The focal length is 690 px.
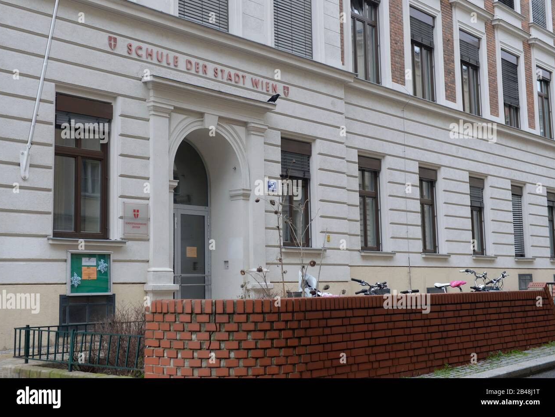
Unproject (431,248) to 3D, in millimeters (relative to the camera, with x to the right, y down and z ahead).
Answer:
(4801, 1234, 21480)

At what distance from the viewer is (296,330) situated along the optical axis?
22.8 feet

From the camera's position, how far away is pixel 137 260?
12.9m

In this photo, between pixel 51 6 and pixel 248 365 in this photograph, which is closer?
pixel 248 365

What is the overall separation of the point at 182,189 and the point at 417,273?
8.14m

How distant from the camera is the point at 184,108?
1400 centimetres

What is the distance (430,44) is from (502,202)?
21.4ft

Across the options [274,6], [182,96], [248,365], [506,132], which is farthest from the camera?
[506,132]

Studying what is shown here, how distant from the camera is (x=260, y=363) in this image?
6.68 m

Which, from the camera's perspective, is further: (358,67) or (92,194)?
(358,67)

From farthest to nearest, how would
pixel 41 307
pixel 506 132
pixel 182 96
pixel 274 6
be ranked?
pixel 506 132, pixel 274 6, pixel 182 96, pixel 41 307

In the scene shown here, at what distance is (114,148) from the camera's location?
12.9 m

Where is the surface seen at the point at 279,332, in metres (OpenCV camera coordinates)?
(0.02, 1.22, 6.80)

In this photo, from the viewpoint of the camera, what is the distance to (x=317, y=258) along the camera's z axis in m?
16.6

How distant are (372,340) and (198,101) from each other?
7856 millimetres

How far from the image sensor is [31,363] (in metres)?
8.77

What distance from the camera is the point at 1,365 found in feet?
29.4

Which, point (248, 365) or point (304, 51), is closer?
point (248, 365)

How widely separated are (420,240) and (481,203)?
15.0ft

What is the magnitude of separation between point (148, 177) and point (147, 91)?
5.59 ft

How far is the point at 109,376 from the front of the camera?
23.8 feet

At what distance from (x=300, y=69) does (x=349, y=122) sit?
8.19 ft

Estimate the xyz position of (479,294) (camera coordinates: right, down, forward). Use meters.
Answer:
(2.95, 1.26, 10.08)
